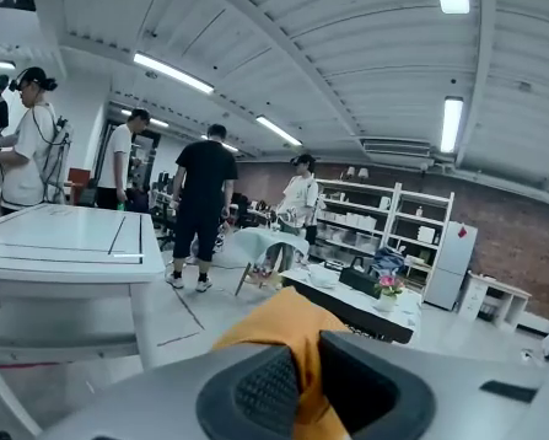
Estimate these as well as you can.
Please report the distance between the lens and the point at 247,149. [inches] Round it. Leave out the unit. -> 224
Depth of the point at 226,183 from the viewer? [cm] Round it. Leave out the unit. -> 184
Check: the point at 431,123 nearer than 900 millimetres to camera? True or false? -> False
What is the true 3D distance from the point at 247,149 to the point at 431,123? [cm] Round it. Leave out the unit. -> 483
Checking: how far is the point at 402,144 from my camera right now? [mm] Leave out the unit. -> 2912
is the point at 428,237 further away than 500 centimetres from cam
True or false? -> False
